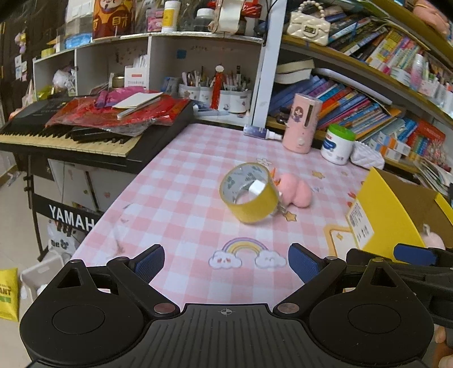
Q1. Is it untrue that the white jar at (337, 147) is not right of the gold tape roll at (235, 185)?
A1. yes

Q2. To touch the pink plush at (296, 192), would the camera have to travel farther than the pink cylinder at (301, 128) is from it?
A2. no

Q3. For a viewer looking at a mirror reflection of this photo, which item sits on the right-hand side, the gold tape roll or the white jar?
A3. the gold tape roll

Q4. Suppose a cable pulls the white jar and the gold tape roll toward the lens at the same speed. Does the white jar arrive first?
A4. no

Q5. Advising a photographer using on-camera flash on two matching objects: which risks being overexposed, the pink plush or the pink cylinder at (301, 128)?
A5. the pink plush

Q6. After a quarter turn clockwise of the image, which of the pink cylinder at (301, 128) or the pink plush lies closer to the left edge?
A6. the pink plush

